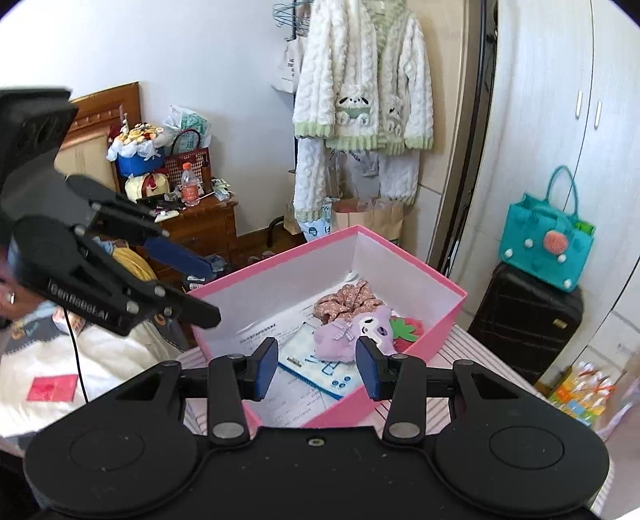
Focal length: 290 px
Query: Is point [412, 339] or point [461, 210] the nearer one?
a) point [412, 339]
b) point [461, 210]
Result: a
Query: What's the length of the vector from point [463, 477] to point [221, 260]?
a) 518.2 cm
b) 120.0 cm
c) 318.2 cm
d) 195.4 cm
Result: b
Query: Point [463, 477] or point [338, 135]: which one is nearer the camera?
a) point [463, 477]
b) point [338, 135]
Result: a
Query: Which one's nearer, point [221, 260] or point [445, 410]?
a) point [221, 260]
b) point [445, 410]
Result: b
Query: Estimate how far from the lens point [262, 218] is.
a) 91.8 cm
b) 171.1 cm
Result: b
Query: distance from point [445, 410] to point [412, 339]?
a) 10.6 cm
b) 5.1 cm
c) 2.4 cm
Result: a
